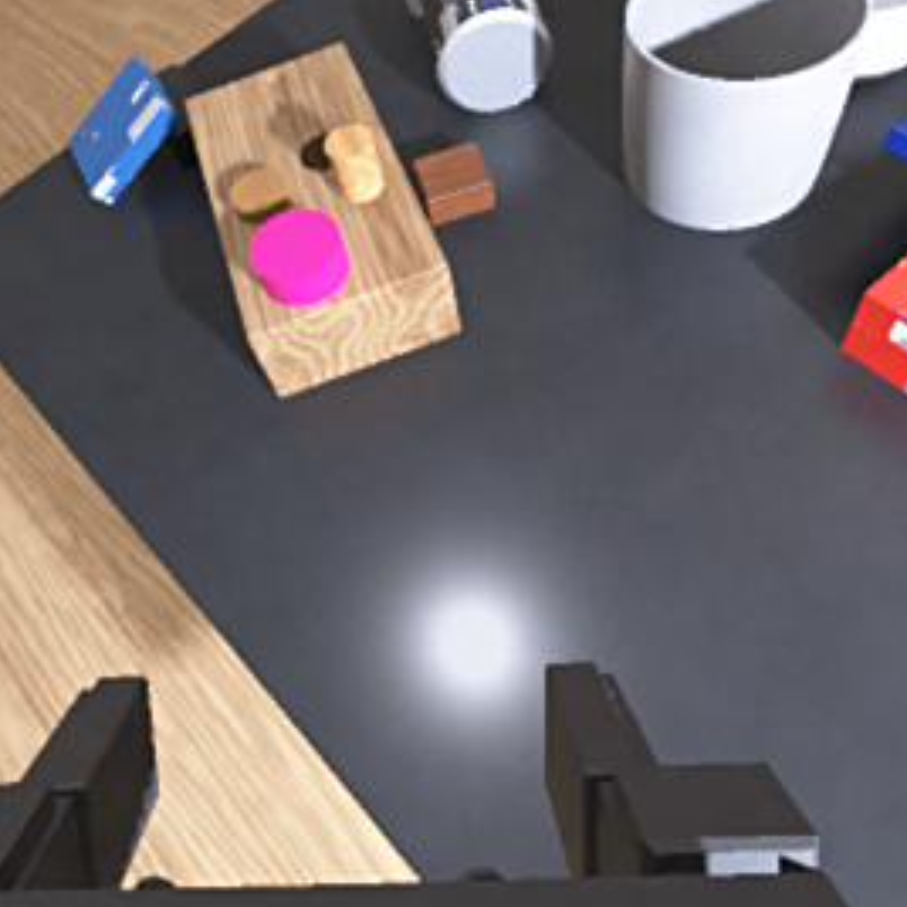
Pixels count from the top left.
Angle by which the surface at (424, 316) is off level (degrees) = 90
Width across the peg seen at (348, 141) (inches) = 1
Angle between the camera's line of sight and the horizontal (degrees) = 61
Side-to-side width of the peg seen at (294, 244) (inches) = 2
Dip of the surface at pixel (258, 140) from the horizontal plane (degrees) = 0
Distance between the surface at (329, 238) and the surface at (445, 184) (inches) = 5
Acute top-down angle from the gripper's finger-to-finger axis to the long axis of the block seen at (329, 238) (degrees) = 75
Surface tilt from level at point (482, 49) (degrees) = 89
